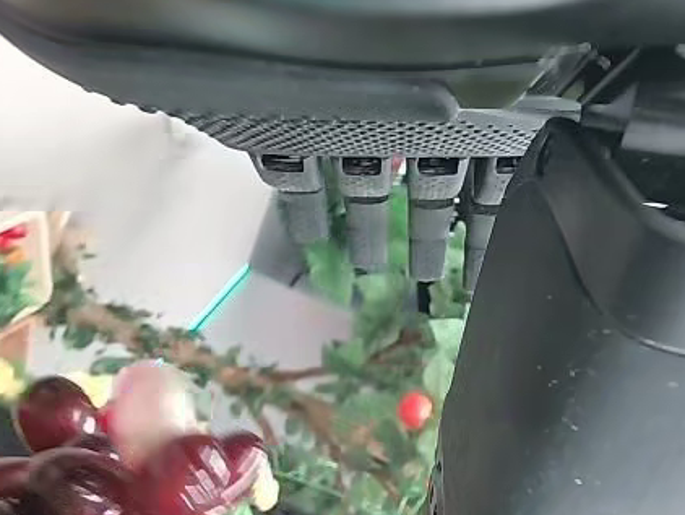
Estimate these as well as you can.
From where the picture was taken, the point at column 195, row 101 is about 0.066 meters away.
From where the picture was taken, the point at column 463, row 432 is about 0.078 meters away.
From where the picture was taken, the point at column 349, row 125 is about 0.098 meters away.
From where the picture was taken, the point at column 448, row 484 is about 0.084 meters away.
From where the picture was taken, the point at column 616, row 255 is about 0.050 meters away.
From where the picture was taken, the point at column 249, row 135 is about 0.101 meters away.
